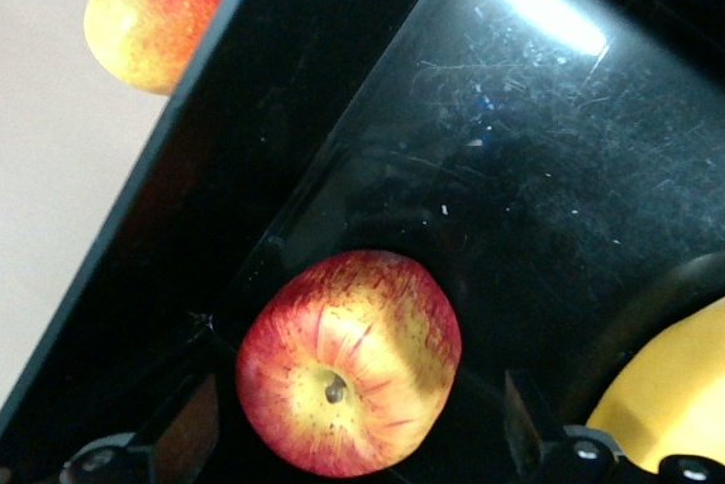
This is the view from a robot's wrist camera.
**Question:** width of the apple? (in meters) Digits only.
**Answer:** 0.075

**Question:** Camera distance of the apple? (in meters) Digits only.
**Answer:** 0.142

